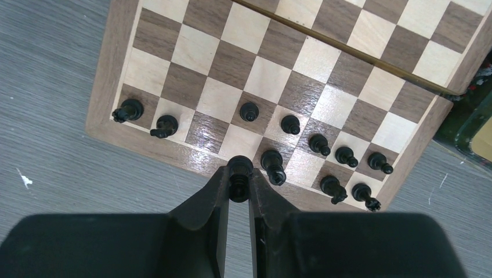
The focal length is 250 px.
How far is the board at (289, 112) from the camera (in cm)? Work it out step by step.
True span ≈ 28.5 cm
Opposite edges: (101, 48), (418, 156)
Apparent span = √((418 − 101)² + (156 − 48)²) = 335 px
Depth = focal length × true span ÷ apparent span = 250 × 28.5 ÷ 335 = 21.3 cm
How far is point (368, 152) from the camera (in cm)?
22.5
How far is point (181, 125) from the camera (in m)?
0.212
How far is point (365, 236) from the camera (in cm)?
3.2
